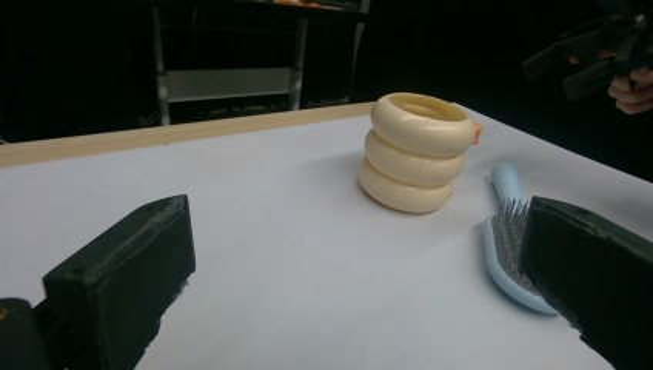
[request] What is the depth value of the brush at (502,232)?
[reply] 30.1 cm
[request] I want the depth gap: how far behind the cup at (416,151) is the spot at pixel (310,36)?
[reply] 178.9 cm
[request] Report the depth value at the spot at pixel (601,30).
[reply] 36.9 cm
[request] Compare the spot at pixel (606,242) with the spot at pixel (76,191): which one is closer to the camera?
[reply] the spot at pixel (606,242)
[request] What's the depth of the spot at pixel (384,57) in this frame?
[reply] 157.0 cm
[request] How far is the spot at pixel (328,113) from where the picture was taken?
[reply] 61.2 cm
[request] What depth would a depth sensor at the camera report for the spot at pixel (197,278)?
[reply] 23.6 cm
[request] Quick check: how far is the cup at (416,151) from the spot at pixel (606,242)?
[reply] 24.3 cm
